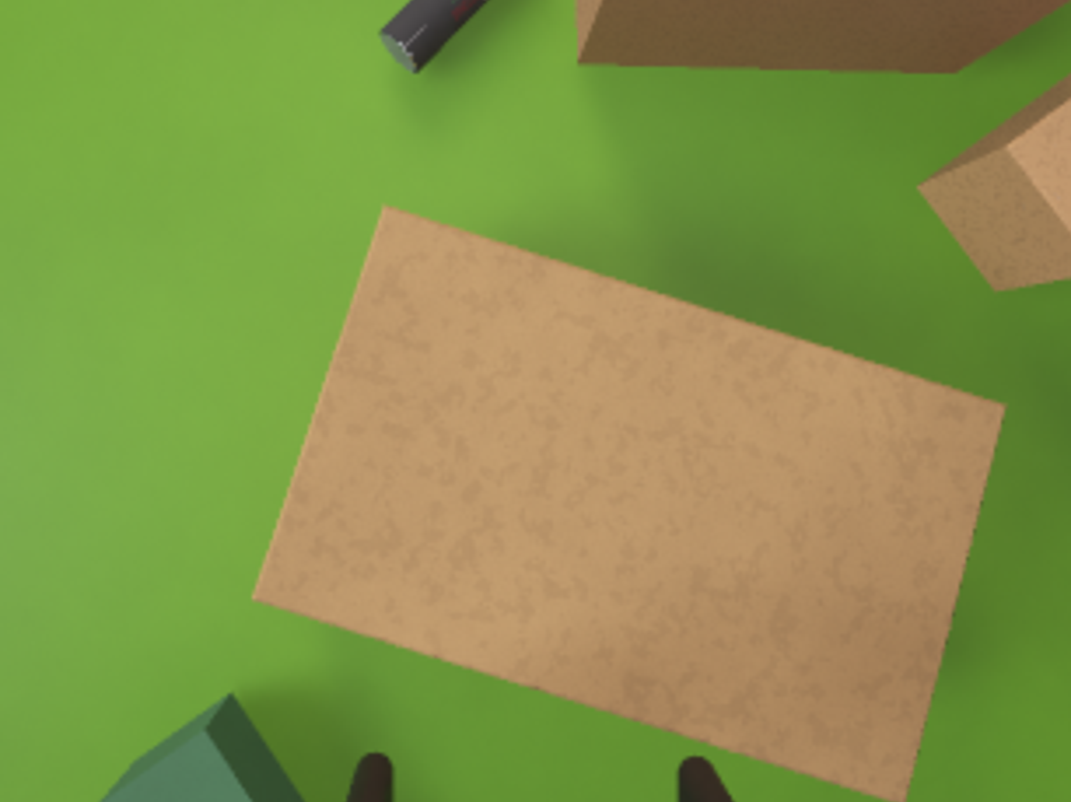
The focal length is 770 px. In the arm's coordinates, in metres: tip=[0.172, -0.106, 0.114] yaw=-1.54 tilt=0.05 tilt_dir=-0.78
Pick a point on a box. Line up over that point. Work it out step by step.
Box: at (635, 506)
Spot straight below the gripper: (500, 636)
Error right in the image ~ 0.022 m
Error up in the image ~ 0.041 m
Image right, in the arm's axes = (cos(yaw), sin(yaw)) = (cos(-1.54), sin(-1.54)) = (0.031, -1.000)
Image up, in the arm's axes = (-sin(yaw), cos(yaw)) = (1.000, 0.031)
Move = error right * image right + error up * image up = 0.022 * (0.031, -1.000) + 0.041 * (1.000, 0.031) = (0.042, -0.021) m
Goal = tip + move = (0.172, -0.106) + (0.042, -0.021) = (0.214, -0.127) m
Distance to move = sqrt(0.042**2 + (-0.021)**2) = 0.047 m
Lined up before the move (within 0.02 m)? 0.047 >= 0.02, so no
